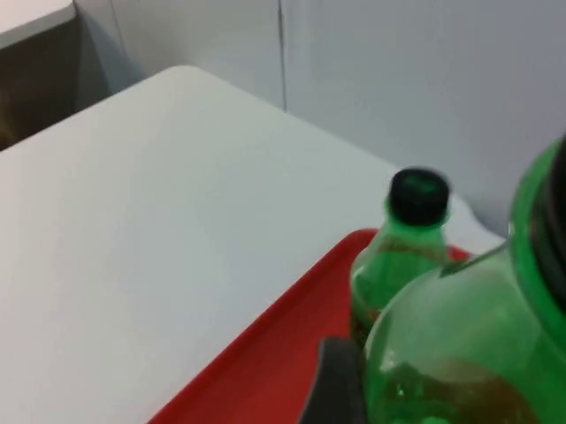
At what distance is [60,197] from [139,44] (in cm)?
38.7

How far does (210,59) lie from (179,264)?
0.364 meters

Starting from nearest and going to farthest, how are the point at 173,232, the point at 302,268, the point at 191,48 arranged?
the point at 302,268 → the point at 173,232 → the point at 191,48

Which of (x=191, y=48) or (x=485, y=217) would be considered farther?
(x=191, y=48)

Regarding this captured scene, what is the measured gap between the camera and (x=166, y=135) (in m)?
0.705

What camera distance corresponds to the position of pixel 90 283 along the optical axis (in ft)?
1.762

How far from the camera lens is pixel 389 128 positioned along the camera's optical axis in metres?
0.614

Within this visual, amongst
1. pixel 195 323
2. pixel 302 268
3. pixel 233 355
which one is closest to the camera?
pixel 233 355

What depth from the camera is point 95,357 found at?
0.479m

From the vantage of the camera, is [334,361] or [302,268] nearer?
[334,361]

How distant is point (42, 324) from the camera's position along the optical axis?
0.506 meters

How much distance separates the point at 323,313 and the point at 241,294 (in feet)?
0.266

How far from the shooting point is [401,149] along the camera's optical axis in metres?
0.619

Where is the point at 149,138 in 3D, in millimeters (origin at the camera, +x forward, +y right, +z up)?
(702, -172, 116)

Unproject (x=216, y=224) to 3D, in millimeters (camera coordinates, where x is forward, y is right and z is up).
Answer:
(587, -72, 3)

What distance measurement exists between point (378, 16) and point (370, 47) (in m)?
0.036

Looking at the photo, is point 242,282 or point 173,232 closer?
point 242,282

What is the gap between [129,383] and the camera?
0.459 metres

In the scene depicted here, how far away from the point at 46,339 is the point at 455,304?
1.541 feet

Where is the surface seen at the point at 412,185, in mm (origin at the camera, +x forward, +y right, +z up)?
(269, 65, 21)

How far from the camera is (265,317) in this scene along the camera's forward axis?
0.481m

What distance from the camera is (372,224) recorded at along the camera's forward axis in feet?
1.893

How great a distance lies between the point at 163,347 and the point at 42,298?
0.139 m
